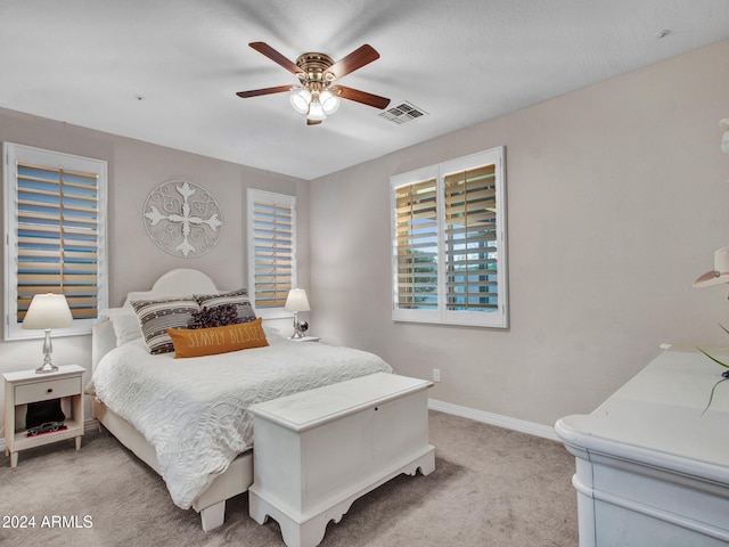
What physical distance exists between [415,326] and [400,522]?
2076mm

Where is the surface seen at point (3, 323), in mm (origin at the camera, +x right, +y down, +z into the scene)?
(-2695, 370, 2932)

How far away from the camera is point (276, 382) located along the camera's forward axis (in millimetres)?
2230

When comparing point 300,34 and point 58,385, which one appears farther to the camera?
point 58,385

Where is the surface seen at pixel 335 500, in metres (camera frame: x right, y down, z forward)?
(-0.14, 1.08, 1.86)

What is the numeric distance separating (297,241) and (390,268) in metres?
1.39

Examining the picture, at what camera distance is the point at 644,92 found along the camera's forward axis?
2541 mm

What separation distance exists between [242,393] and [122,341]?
5.60 ft

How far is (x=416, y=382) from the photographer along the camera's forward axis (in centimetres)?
246

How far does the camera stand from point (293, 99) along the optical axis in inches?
90.0

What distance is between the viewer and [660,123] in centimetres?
249

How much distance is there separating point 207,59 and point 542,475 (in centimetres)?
322

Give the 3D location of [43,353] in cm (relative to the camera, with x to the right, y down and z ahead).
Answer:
(-239, 60, 292)

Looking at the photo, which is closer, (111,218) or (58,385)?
(58,385)

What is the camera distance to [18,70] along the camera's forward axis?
2.45 m

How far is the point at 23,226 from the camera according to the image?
3002mm

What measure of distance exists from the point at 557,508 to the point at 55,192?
412cm

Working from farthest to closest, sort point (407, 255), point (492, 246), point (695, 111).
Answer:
point (407, 255), point (492, 246), point (695, 111)

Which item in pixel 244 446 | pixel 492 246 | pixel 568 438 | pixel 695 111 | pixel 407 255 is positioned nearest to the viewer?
pixel 568 438

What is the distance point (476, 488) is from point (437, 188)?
246cm

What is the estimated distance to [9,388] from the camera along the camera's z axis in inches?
103

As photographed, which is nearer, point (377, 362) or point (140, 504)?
point (140, 504)

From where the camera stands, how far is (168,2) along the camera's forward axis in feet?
6.17
